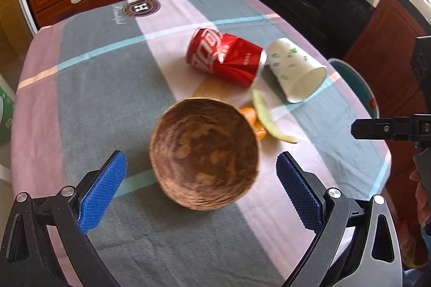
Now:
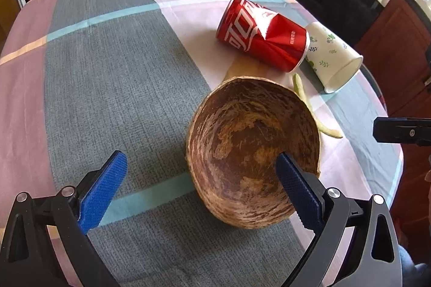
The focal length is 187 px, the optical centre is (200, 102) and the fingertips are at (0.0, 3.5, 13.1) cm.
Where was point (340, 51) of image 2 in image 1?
[299, 64]
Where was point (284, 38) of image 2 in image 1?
[240, 60]
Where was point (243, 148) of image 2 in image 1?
[200, 150]
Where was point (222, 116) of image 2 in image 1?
[181, 126]
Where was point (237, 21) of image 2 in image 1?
[198, 50]
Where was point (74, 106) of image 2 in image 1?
[80, 120]
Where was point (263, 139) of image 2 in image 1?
[216, 144]
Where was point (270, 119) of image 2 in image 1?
[221, 128]
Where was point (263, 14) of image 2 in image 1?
[223, 41]
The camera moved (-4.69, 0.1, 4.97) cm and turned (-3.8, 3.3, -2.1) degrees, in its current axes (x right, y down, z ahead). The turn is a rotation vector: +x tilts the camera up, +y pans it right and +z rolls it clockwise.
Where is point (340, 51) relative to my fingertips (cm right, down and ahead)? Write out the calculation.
Same point in image 1: (299, 64)
Lens distortion: too large to triangulate
Depth by eye ≈ 16.8 cm
Right of the camera ≈ 16.5 cm
Down from the camera ≈ -6.0 cm
Offset = (right, down, depth) - fingertips = (16.5, -6.0, 16.8) - (0.0, 3.5, 13.1) = (16.5, -9.5, 3.7) cm
Between the fingers? no
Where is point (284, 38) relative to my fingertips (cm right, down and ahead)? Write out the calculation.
Same point in image 1: (240, 60)
Lens distortion: too large to triangulate
Depth by eye ≈ 16.5 cm
Right of the camera ≈ 8.4 cm
Down from the camera ≈ -6.4 cm
Offset = (right, down, depth) - fingertips = (8.4, -6.4, 16.5) - (0.0, 3.5, 13.1) = (8.4, -9.9, 3.4) cm
Between the fingers? no
